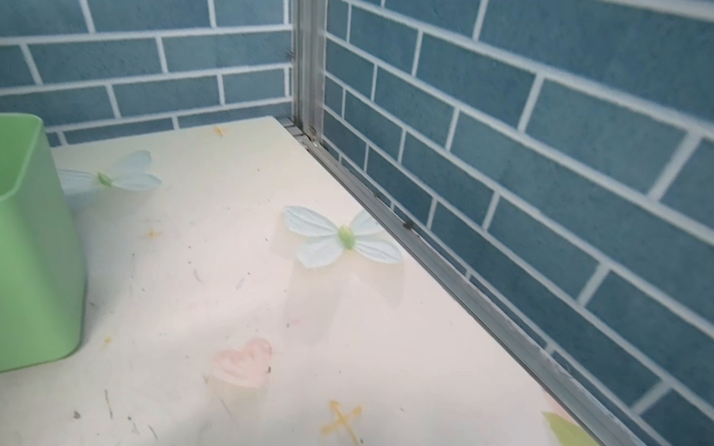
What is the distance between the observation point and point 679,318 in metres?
0.23

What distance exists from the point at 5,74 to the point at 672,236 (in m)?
0.57

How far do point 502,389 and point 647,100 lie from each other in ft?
0.56

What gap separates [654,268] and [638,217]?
0.03 m

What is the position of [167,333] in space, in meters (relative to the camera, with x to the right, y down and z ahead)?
(-0.123, 0.067, 0.221)

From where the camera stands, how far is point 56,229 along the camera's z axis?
0.19m

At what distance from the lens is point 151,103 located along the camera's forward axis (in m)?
0.44

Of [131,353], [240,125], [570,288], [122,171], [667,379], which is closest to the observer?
[131,353]

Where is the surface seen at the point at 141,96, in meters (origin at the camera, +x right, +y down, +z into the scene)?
(-0.257, -0.139, 0.434)

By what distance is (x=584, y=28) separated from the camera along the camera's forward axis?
0.24 metres

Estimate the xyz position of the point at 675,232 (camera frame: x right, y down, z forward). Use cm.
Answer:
(17.8, 0.7, 22.4)

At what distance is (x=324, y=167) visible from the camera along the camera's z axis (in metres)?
0.45

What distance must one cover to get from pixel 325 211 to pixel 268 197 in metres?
0.06

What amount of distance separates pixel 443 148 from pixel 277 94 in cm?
27.5

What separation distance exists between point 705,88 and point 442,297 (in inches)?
6.75

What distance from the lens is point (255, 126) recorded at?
1.584ft

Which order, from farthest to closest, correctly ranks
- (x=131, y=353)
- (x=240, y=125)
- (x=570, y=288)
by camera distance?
(x=240, y=125)
(x=570, y=288)
(x=131, y=353)

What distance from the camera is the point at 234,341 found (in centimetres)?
22.3

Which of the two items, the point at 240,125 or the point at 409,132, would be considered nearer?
the point at 409,132

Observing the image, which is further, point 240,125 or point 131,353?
point 240,125

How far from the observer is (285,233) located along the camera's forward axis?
1.049 feet

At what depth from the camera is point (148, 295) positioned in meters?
0.24

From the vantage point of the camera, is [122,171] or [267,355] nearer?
[267,355]
